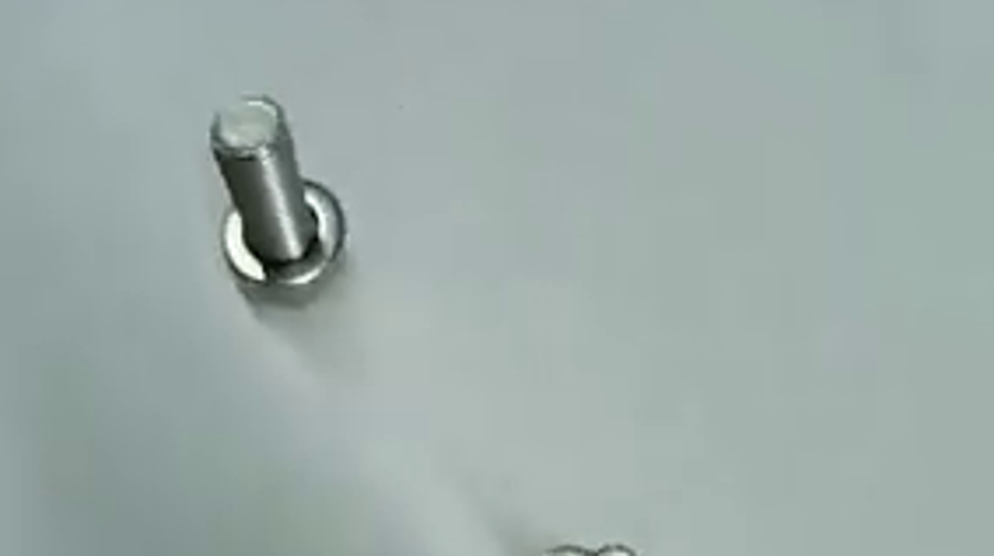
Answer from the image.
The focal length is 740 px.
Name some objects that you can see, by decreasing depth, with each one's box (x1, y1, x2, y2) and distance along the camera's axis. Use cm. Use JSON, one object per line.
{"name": "silver metal washer", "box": [224, 182, 346, 304], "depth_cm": 20.4}
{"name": "silver metal bolt", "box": [210, 98, 346, 297], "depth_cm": 19.2}

